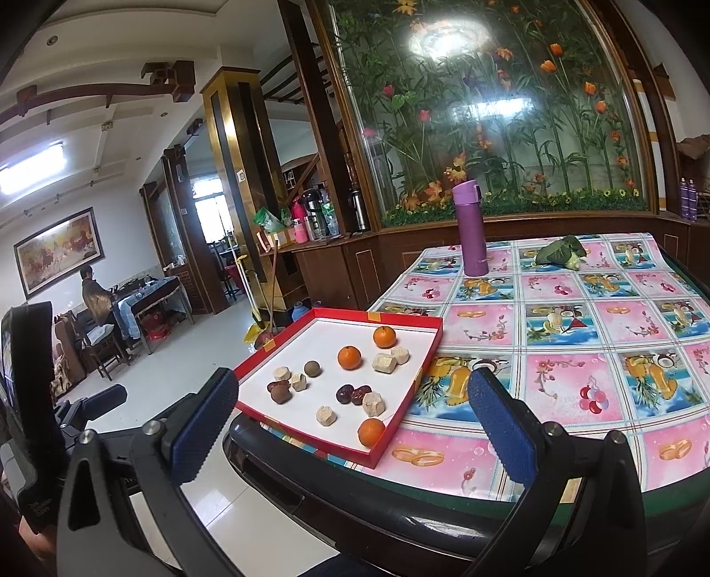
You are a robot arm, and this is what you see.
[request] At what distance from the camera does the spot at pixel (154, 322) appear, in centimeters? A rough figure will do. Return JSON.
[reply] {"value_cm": 329}
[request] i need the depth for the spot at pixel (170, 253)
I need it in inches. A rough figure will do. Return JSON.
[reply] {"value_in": 160}
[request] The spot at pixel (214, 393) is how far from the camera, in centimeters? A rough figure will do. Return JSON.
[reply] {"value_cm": 8}
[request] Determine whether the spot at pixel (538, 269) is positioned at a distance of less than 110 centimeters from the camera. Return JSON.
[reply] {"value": true}
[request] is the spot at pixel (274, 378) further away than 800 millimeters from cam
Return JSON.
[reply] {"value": false}
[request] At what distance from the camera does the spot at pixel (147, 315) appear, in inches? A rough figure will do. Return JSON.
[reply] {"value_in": 127}
